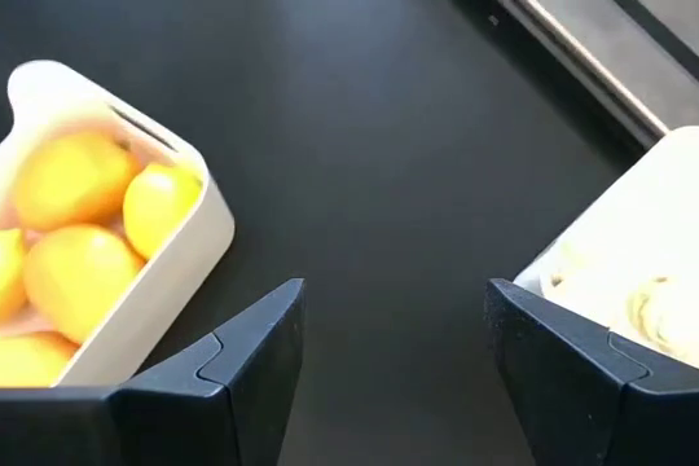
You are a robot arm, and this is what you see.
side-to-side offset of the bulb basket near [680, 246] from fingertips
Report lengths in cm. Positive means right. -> 17.8
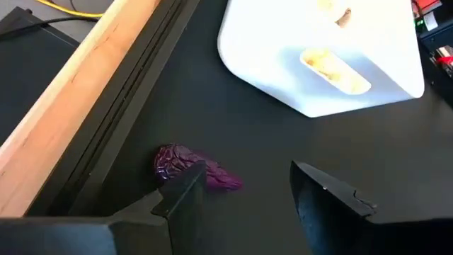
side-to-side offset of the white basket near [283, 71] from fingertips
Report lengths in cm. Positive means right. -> 3.0
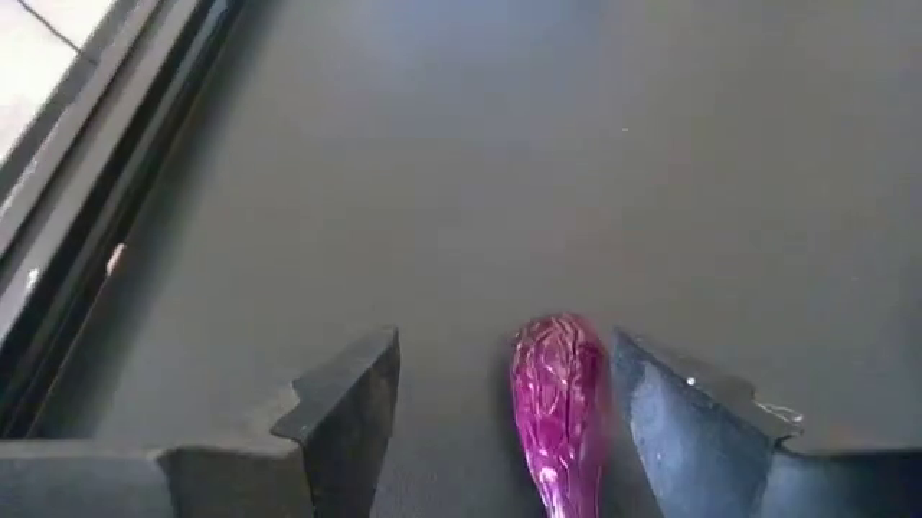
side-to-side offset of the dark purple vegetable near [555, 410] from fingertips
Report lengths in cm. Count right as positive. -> 1.1
